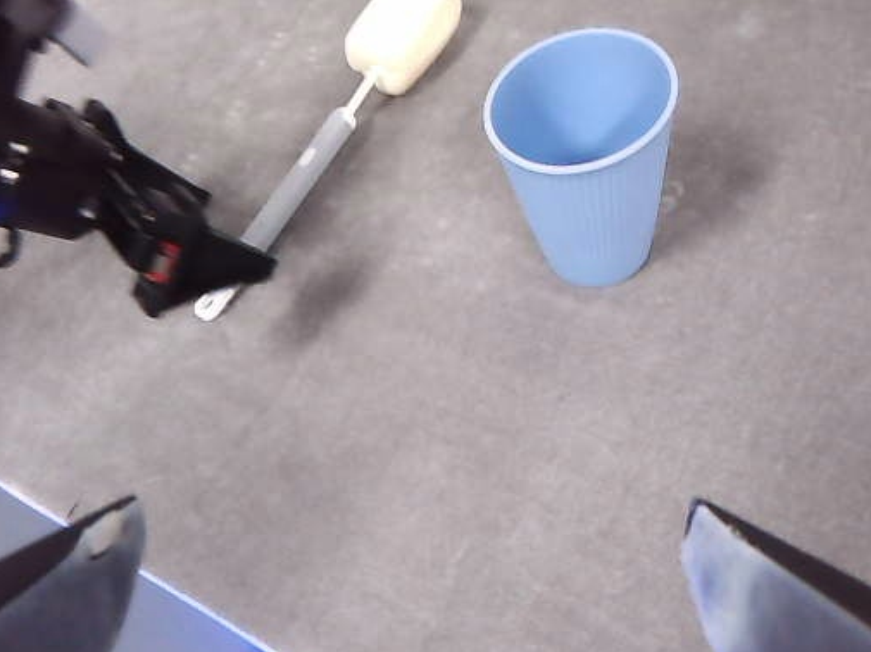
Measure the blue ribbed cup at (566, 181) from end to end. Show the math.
Real span ~ 11.2 cm
Edges: (552, 267), (592, 31)
Span in pixels = sqrt((592 - 552)**2 + (267 - 31)**2) = 239 px
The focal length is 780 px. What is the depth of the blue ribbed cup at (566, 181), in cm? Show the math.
Depth = focal length * real span / span in pixels = 780 * 11.2 / 239 = 36.6 cm
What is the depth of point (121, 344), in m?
0.49
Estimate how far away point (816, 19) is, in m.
0.45
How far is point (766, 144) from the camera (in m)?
0.42
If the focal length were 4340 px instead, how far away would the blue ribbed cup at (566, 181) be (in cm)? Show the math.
Depth = focal length * real span / span in pixels = 4340 * 11.2 / 239 = 203.4 cm
